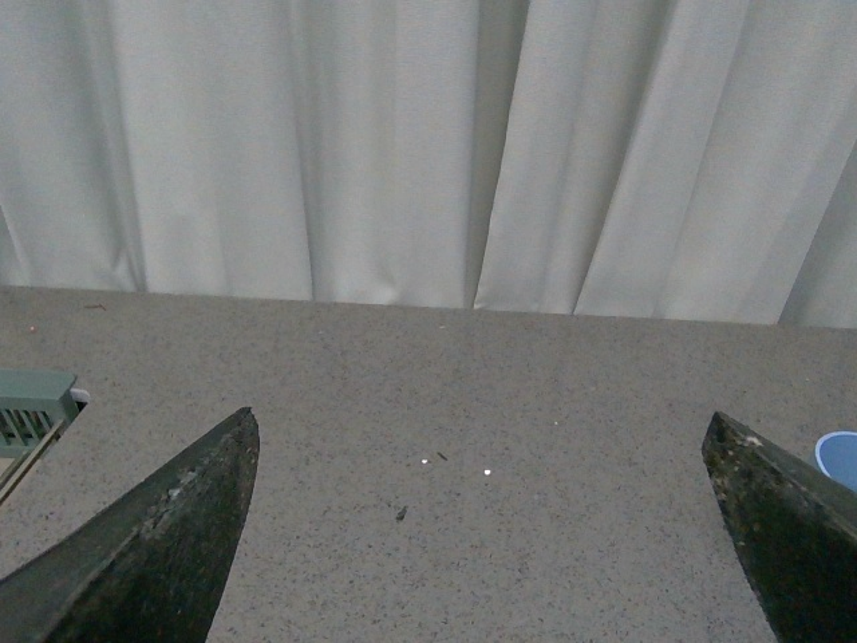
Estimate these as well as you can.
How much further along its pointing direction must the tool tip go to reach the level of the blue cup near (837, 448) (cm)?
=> 19.4 centimeters
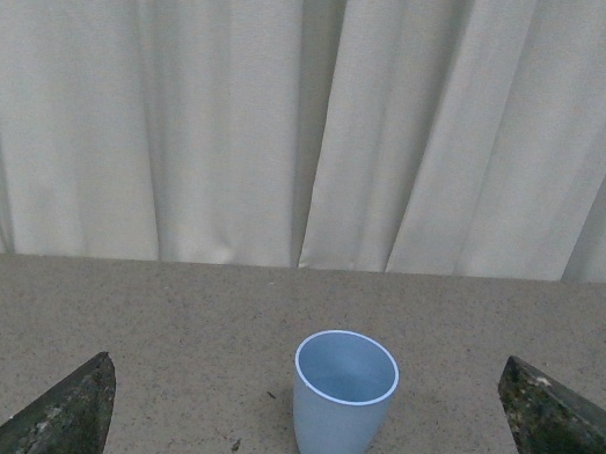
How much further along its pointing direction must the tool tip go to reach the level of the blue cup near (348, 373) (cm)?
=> 22.9 centimeters
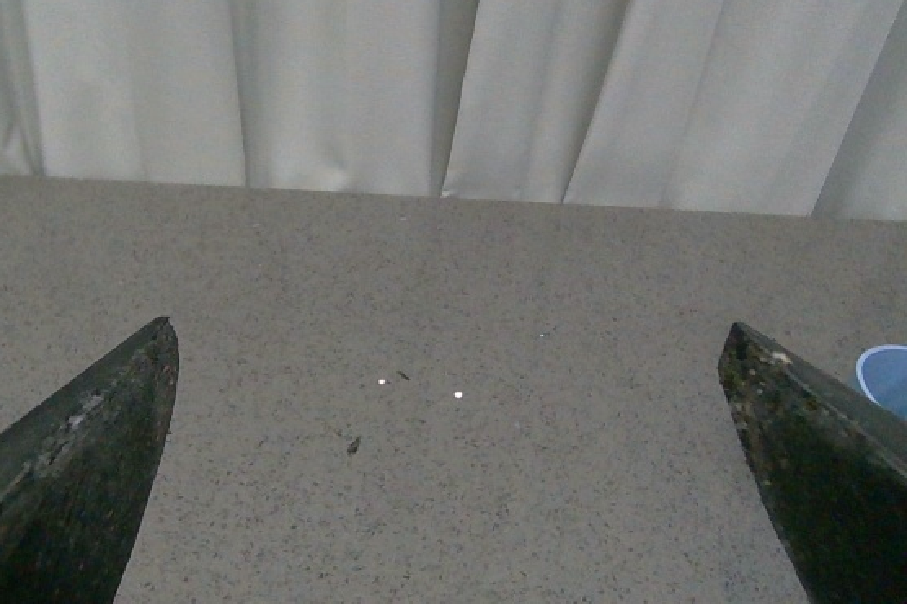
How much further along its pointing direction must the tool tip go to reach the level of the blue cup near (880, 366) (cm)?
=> 19.6 centimeters
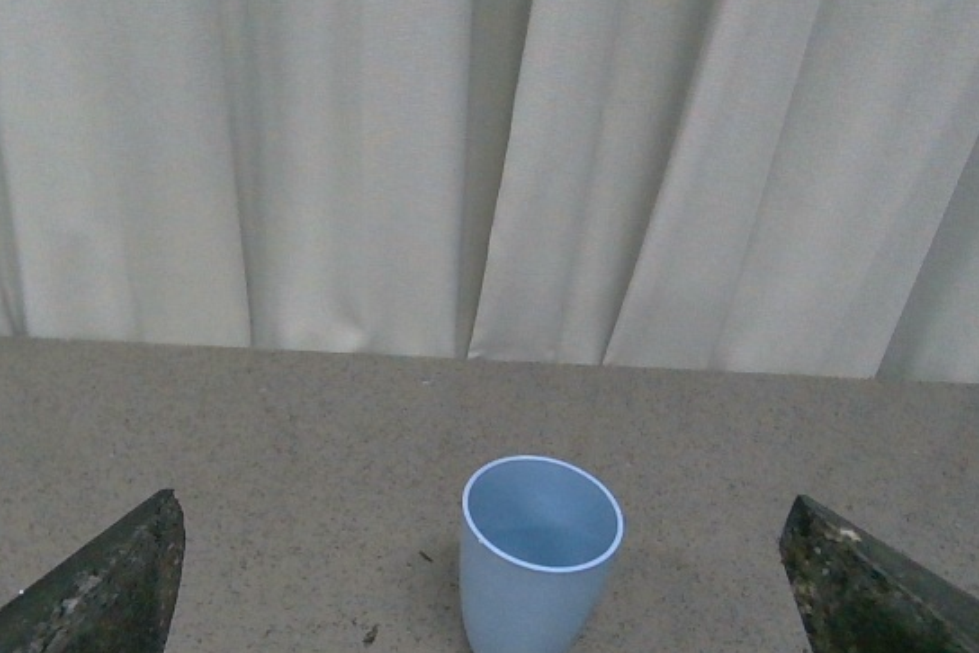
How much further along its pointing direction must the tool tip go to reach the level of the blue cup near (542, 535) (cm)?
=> 22.8 centimeters
